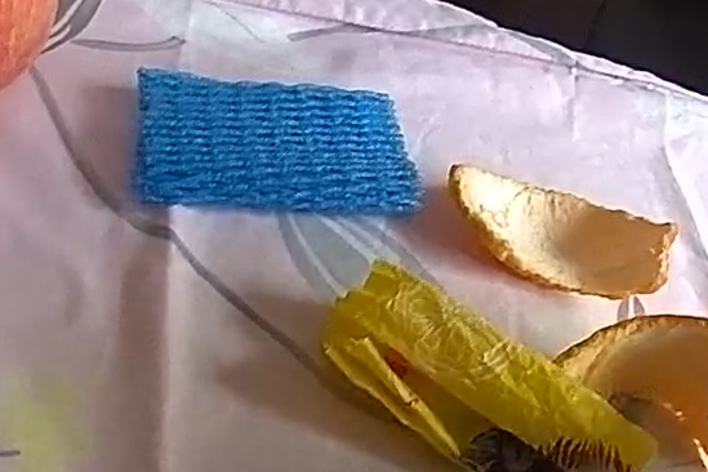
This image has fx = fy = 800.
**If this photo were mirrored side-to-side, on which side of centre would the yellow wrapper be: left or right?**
Left

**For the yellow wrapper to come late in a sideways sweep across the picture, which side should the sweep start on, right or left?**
Left

